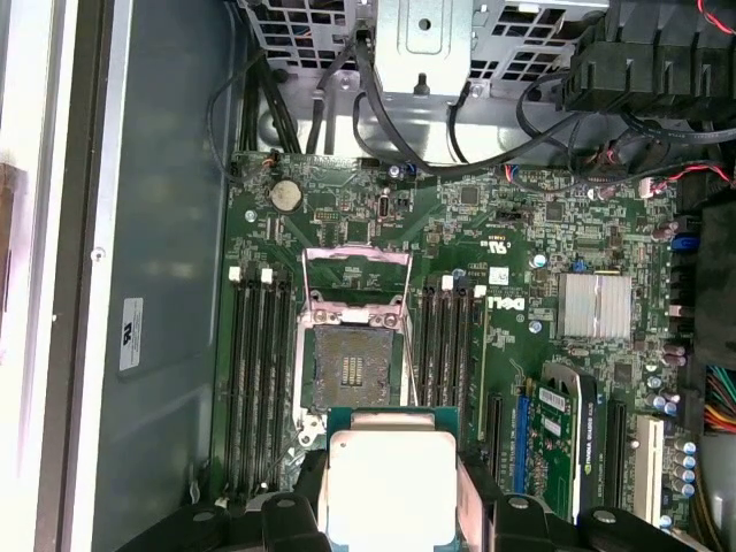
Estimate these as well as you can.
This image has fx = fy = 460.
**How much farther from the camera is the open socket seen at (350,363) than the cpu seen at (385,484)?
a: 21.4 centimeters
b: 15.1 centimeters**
b: 15.1 centimeters

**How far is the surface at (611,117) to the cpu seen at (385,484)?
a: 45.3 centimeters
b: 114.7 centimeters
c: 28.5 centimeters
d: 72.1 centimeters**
c: 28.5 centimeters

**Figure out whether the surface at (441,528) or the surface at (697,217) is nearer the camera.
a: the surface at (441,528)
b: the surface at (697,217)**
a: the surface at (441,528)

